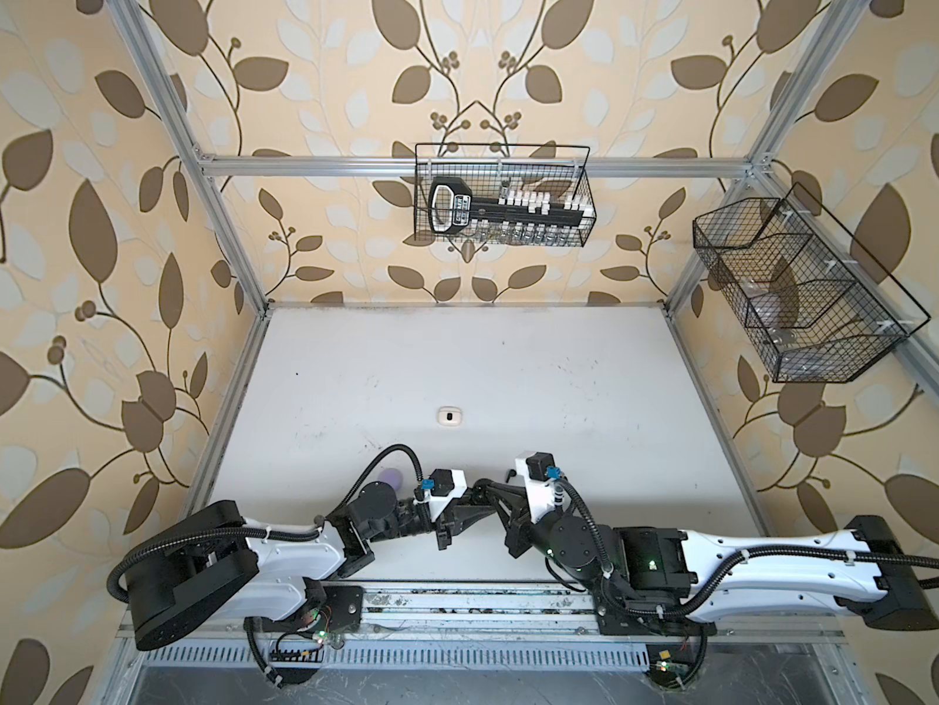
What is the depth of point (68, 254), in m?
0.645
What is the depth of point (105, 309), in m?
0.709
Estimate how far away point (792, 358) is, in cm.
64.5
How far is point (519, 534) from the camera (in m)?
0.586
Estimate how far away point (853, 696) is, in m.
0.680
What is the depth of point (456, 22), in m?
0.752
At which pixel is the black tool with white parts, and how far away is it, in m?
(452, 210), 0.857 m
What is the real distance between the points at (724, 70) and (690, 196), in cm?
26.2
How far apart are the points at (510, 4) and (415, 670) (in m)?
1.115
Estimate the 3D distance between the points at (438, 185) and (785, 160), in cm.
70.4
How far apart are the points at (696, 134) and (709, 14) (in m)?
0.209
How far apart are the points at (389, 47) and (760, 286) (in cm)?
83.2
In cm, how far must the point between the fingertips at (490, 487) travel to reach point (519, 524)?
11.2
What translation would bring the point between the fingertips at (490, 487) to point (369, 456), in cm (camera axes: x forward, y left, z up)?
2.9, 19.8, 4.3
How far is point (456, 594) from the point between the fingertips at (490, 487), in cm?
24.4
